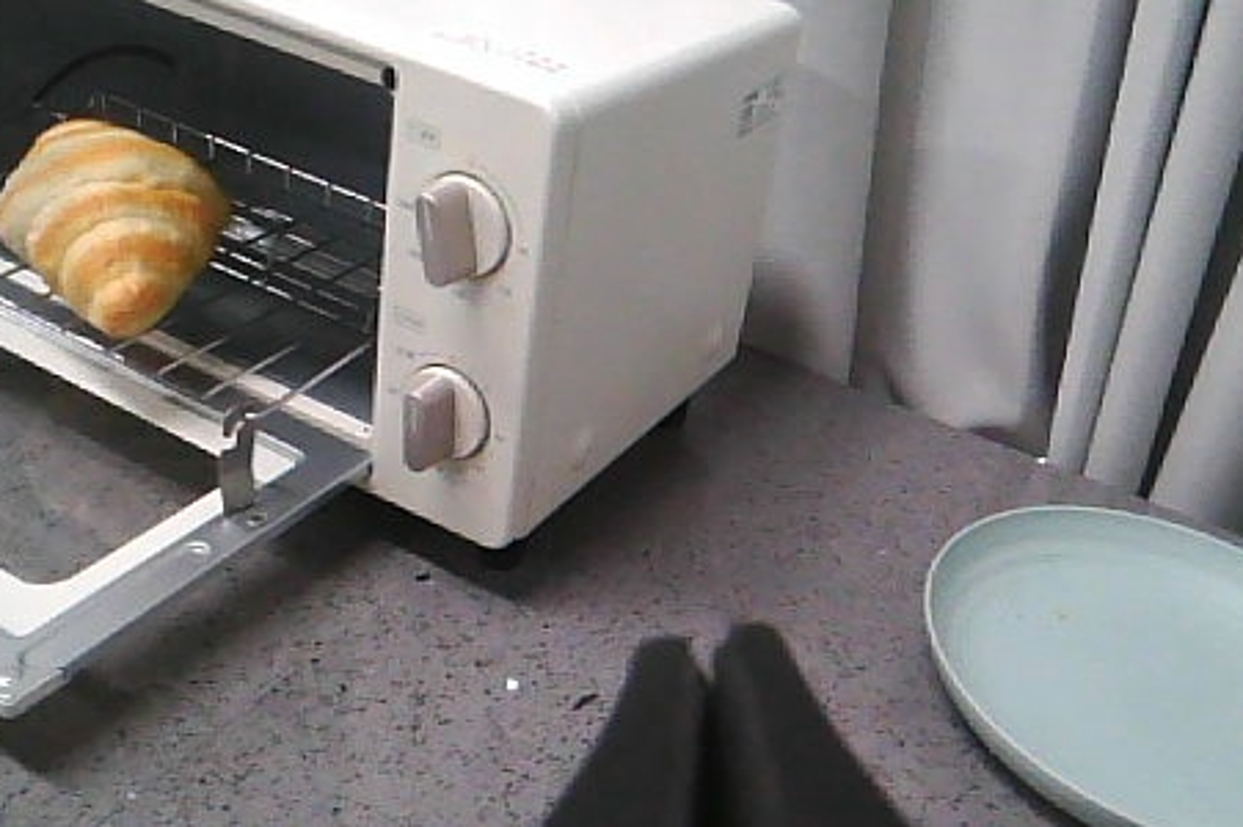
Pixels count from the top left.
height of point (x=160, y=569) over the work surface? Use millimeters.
37 mm.
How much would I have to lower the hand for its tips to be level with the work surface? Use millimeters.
259 mm.
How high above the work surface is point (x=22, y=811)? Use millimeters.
0 mm.
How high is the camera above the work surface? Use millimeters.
342 mm.
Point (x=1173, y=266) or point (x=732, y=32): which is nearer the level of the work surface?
Point (x=1173, y=266).
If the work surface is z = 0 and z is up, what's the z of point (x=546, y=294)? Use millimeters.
136 mm.
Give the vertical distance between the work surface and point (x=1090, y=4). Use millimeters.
222 mm.
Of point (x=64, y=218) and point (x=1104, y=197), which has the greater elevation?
Point (x=1104, y=197).
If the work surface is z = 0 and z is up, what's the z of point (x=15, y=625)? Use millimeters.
36 mm.
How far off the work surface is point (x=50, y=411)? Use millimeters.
0 mm.
